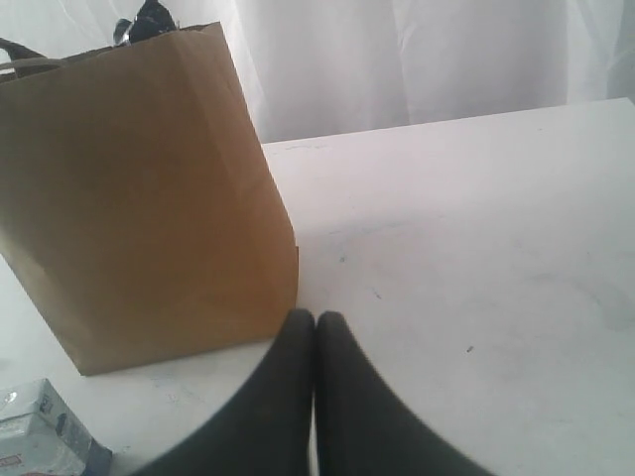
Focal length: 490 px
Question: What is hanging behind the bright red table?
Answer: The table is white, not red, and a pale, sheer-looking curtain hangs behind it.

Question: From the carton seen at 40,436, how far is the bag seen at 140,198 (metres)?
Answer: Roughly 0.166m

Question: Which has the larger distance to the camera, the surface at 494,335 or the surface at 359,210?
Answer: The surface at 359,210

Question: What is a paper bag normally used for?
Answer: Carrying goods such as shopping

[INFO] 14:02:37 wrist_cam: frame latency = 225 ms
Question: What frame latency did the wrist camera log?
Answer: 225 ms

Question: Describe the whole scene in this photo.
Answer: A large brown paper bag with dark items poking out of its top stands on the left of a white, slightly marked table. A small pale boxy object sits in the lower left corner, and dark gripper fingers reach in from the bottom edge. A white curtain-like sheet covers the background.

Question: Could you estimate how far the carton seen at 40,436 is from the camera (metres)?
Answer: Roughly 0.314m

